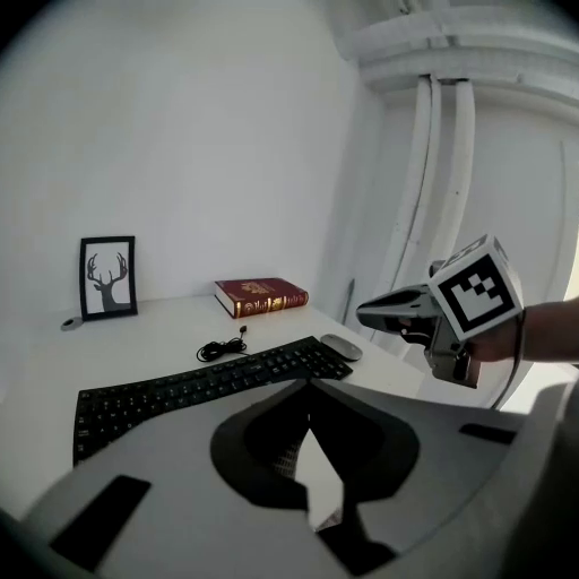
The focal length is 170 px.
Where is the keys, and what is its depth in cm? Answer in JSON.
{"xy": [200, 389], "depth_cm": 20.4}
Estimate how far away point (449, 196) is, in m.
0.489
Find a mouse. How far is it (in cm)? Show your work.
Pixel: (340, 346)
Edge pixels: (325, 334), (360, 359)
Size in the image = √((360 - 325)² + (359 - 334)²) = 43 px
Physical size ≈ 10.3 cm
Distance = focal length × physical size / size in the image = 170 × 10.3 / 43 = 40.7 cm
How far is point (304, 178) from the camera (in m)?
0.607
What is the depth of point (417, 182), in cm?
56.4
